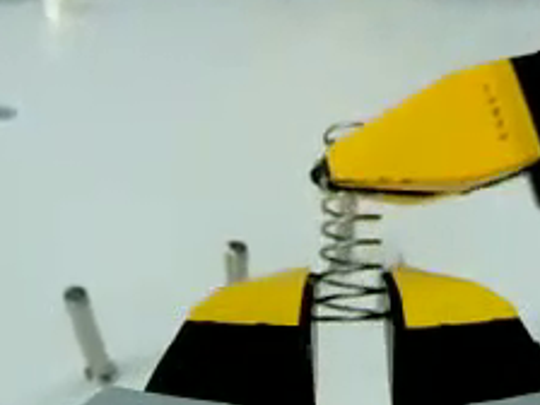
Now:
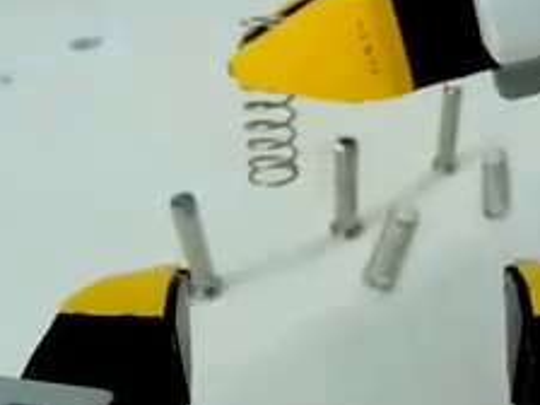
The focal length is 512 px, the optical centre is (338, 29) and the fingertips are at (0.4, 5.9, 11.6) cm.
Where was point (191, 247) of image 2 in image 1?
[84, 335]
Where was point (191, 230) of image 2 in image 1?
[83, 320]
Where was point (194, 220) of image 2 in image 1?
[86, 312]
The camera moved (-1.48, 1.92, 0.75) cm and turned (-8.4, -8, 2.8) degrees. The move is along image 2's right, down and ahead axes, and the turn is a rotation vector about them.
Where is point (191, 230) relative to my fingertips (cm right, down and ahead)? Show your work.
In image 1: (83, 320)
Lens distortion: too large to triangulate
Estimated depth ≈ 19.7 cm
Right of the camera ≈ -6.2 cm
Down from the camera ≈ 8.4 cm
From the fingertips = (right, down, depth) - fingertips = (-6.2, 8.4, 19.7) - (0.4, 5.9, 11.6) = (-6.6, 2.5, 8.1) cm
Would the fingertips close on that exact spot? no
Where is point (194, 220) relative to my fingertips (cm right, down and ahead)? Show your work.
In image 1: (86, 312)
Lens distortion: too large to triangulate
Estimated depth ≈ 19.7 cm
Right of the camera ≈ -6.0 cm
Down from the camera ≈ 8.0 cm
From the fingertips = (right, down, depth) - fingertips = (-6.0, 8.0, 19.7) - (0.4, 5.9, 11.6) = (-6.4, 2.1, 8.1) cm
Would the fingertips close on that exact spot? no
